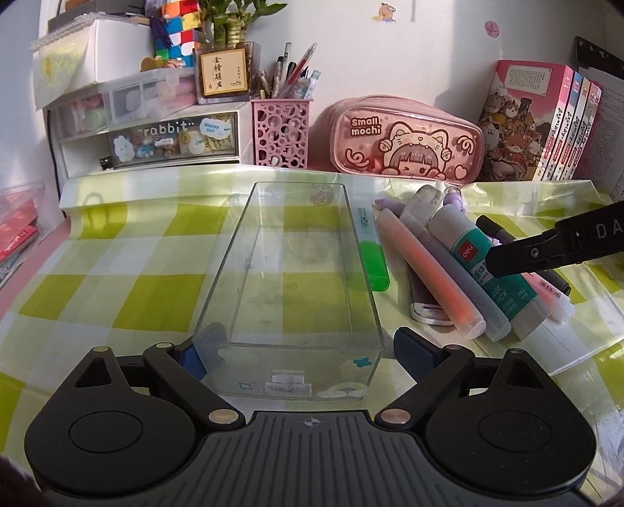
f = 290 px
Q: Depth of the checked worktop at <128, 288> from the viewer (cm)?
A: 17.9 centimetres.
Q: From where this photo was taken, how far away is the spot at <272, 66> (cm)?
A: 32.8 centimetres.
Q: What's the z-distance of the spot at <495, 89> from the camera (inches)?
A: 13.0 inches.
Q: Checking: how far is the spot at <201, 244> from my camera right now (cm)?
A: 22.7 centimetres.
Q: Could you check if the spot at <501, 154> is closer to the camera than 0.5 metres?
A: Yes.
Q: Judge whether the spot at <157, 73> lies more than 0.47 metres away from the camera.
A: No.
